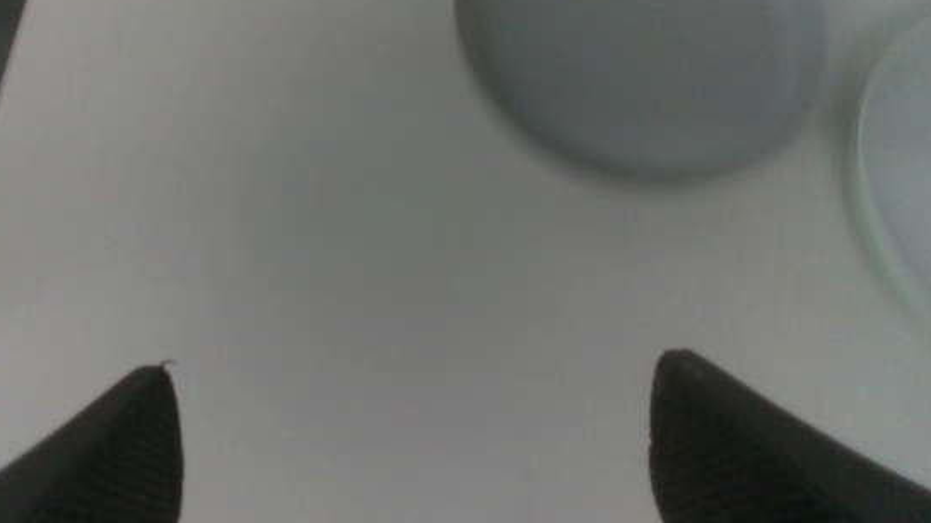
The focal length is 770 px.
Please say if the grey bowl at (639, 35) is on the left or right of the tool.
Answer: Compared with the jaws, the grey bowl at (639, 35) is off to the right.
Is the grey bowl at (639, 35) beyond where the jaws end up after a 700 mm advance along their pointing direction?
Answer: no
